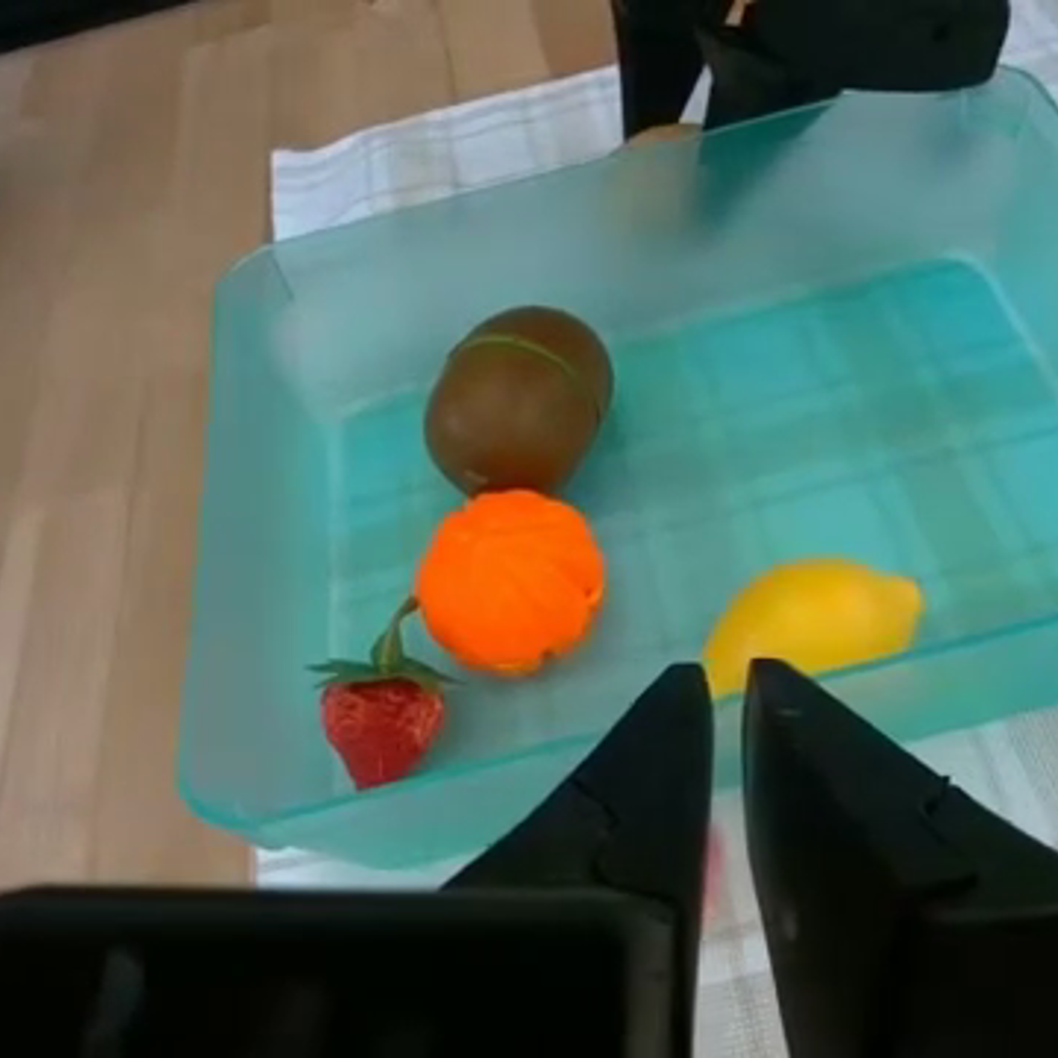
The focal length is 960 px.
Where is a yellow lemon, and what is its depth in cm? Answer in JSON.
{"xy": [812, 621], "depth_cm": 22.5}
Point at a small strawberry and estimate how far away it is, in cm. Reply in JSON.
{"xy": [377, 721], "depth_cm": 24.2}
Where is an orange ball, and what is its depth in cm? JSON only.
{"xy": [509, 577], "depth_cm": 25.0}
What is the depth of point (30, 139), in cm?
49.5
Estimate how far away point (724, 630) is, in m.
0.239
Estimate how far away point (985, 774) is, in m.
0.236
